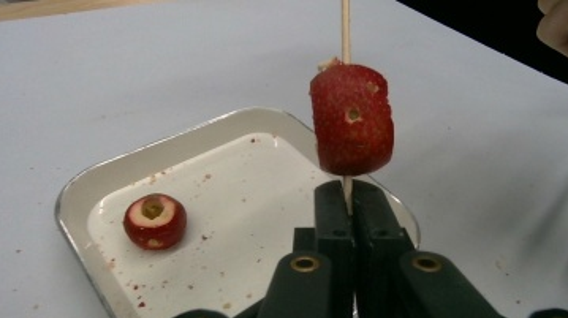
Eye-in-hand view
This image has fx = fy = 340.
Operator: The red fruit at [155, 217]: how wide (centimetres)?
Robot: ~2.8 cm.
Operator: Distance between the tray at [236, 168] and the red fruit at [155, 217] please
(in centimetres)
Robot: ~6.5 cm.
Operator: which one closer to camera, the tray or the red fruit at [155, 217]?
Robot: The red fruit.
